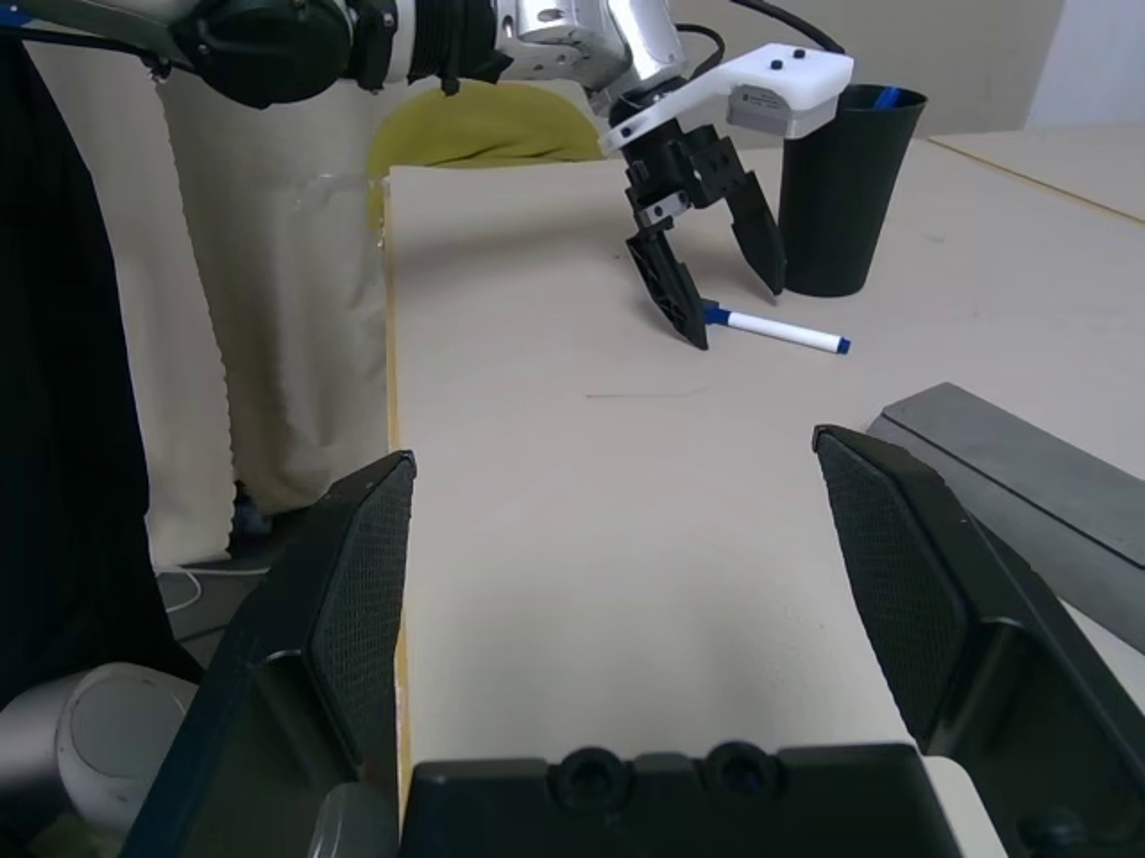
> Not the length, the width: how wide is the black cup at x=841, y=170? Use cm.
Probably around 6.7 cm.
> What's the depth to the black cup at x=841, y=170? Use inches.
16.5 in.
